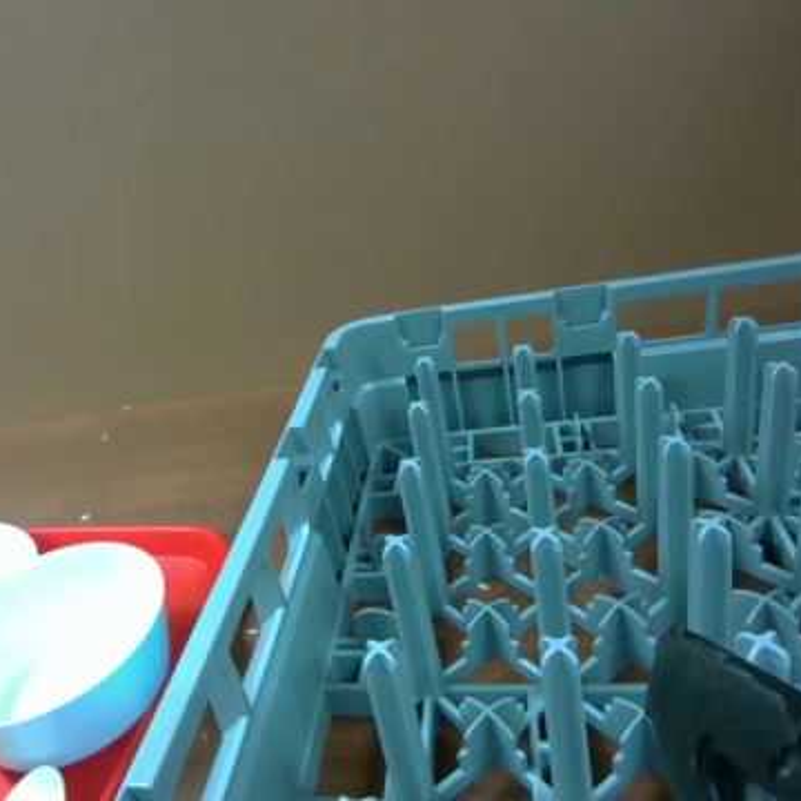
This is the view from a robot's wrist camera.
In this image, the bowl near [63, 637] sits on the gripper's left.
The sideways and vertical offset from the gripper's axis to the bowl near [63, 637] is 0.13 m left and 0.20 m down.
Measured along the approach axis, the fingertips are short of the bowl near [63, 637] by 0.23 m.
